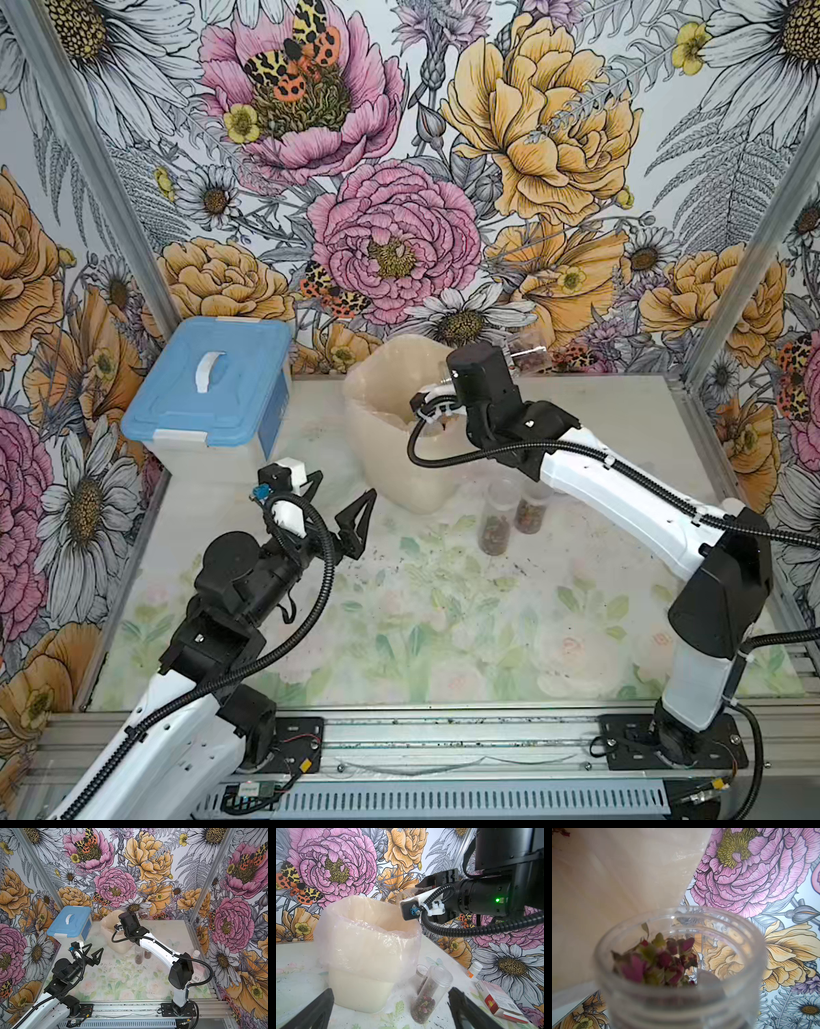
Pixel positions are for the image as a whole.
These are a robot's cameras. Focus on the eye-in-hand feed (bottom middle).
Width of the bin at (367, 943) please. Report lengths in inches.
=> 9.1 in
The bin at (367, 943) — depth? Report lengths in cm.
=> 21.9 cm
